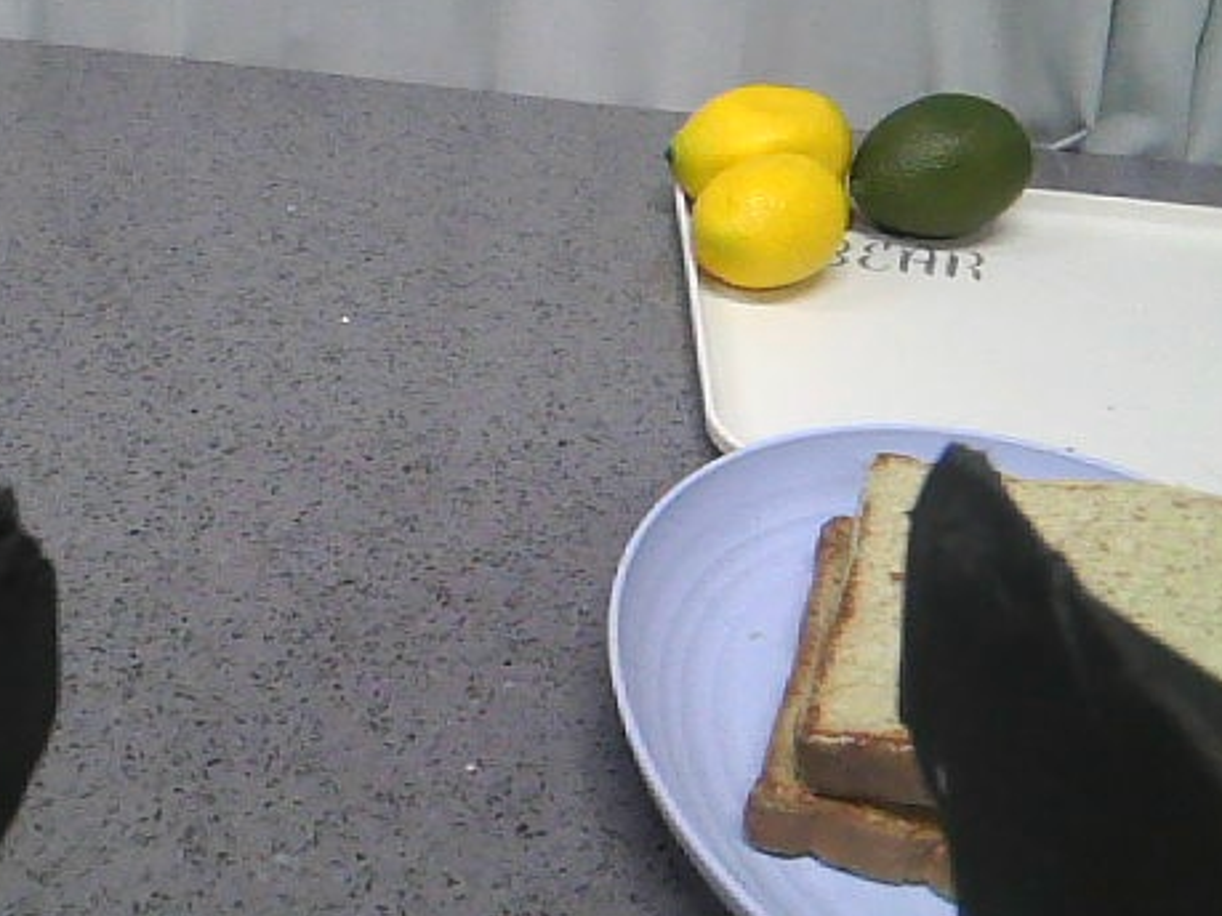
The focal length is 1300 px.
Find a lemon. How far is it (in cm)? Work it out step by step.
Pixel: (752, 121)
Opposite edges: (668, 147), (847, 123)
Span in the image = sqrt((847 - 668)**2 + (147 - 123)**2) = 181 px
Physical span ~ 8.2 cm
Distance = focal length * physical span / span in the image = 1300 * 8.2 / 181 = 58.9 cm
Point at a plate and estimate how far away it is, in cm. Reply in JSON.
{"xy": [714, 573], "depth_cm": 38.5}
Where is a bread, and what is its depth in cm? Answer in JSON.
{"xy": [879, 845], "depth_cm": 30.2}
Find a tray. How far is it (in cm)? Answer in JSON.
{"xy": [1178, 342], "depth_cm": 55.6}
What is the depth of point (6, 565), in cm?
9.1
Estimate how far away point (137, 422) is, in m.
0.446
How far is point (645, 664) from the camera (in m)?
0.340
